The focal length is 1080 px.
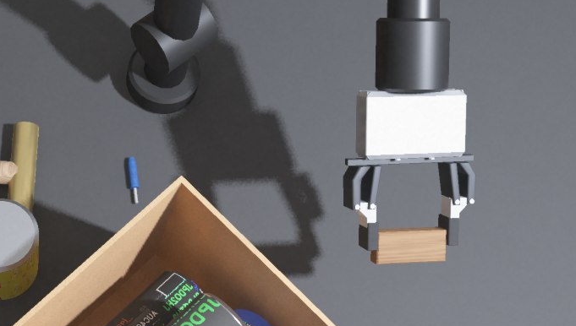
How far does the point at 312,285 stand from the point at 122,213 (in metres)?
0.223

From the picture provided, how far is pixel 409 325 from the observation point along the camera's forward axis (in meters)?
1.197

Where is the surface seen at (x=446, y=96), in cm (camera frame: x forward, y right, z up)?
(99.7, 14.6, 6.1)

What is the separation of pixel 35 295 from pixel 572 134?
672mm

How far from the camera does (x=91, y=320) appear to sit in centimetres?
112.0

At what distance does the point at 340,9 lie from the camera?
133.2 centimetres

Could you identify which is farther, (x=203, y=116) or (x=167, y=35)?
(x=203, y=116)

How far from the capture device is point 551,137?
1.329m

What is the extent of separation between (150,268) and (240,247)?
0.215 metres

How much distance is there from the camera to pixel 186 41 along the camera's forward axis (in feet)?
3.638

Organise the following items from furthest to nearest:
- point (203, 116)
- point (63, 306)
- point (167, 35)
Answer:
point (203, 116), point (167, 35), point (63, 306)

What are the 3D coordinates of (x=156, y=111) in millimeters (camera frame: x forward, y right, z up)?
(1219, -149, 58)

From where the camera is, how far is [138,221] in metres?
0.945

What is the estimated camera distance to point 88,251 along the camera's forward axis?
115.0cm

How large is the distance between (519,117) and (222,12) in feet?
1.263

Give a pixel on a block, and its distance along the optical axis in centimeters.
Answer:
(410, 246), 101.2 centimeters

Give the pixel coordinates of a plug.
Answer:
(133, 177)

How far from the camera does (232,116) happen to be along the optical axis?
1245mm
